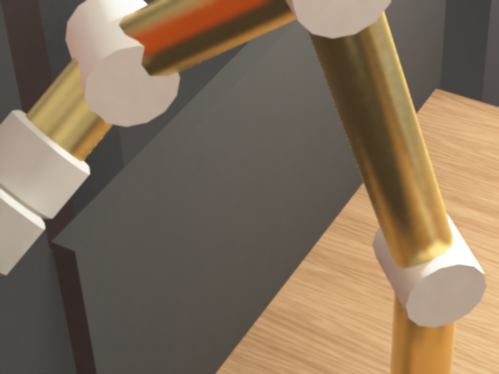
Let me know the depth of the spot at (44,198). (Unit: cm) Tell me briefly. Approximately 83.5 centimeters.
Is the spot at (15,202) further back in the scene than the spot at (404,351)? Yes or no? No
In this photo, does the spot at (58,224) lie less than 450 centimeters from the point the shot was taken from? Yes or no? Yes
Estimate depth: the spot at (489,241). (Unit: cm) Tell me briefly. Its depth is about 125.8 centimeters.
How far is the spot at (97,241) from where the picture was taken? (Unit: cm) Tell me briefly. Estimated at 88.9 centimeters.
